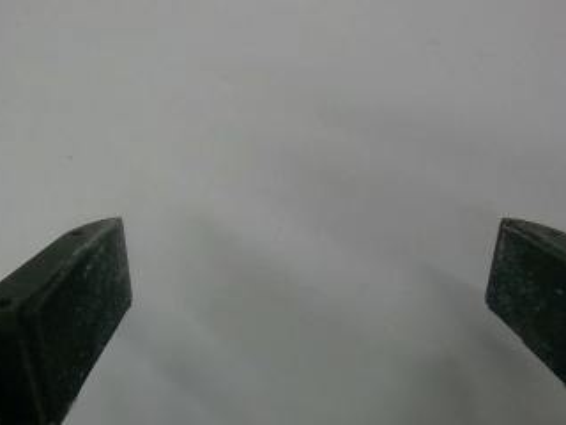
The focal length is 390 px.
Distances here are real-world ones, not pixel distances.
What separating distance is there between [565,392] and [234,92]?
5.44 inches

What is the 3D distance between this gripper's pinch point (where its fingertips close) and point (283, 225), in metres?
0.012

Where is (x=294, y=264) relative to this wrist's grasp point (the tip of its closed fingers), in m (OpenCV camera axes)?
(-0.004, 0.009, 0.003)

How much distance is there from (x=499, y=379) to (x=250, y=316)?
6.6 cm

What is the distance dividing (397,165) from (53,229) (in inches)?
4.66

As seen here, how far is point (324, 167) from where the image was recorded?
0.130 meters

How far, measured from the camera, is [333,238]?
0.118 meters

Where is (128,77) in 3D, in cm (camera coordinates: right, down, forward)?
(-6.5, -5.7, 16.1)

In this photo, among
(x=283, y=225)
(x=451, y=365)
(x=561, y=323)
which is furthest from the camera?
(x=283, y=225)

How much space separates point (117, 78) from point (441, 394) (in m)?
0.164

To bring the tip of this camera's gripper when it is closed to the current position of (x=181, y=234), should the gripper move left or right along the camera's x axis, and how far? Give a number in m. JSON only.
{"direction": "left", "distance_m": 0.040}

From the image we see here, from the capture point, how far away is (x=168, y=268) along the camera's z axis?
0.119m

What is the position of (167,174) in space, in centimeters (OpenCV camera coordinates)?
(-4.1, -1.3, 13.5)

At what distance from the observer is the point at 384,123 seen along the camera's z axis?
0.446 feet

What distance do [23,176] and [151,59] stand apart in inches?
2.76

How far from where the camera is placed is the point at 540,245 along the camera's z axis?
75mm

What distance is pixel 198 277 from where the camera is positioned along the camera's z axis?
0.382ft

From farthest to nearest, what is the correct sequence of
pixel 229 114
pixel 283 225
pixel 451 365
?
pixel 229 114
pixel 283 225
pixel 451 365

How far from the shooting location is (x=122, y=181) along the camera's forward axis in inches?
5.36

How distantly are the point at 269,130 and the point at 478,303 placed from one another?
3.43 inches

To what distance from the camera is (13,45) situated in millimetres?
181

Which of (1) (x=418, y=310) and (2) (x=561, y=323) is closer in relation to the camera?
(2) (x=561, y=323)

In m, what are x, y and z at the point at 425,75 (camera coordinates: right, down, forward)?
(0.053, -0.051, 0.144)

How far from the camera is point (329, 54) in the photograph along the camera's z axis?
15.4 centimetres

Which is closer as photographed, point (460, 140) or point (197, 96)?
point (460, 140)

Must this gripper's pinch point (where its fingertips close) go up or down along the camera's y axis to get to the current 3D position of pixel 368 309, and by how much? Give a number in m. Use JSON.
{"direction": "down", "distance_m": 0.021}

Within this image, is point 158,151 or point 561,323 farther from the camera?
point 158,151
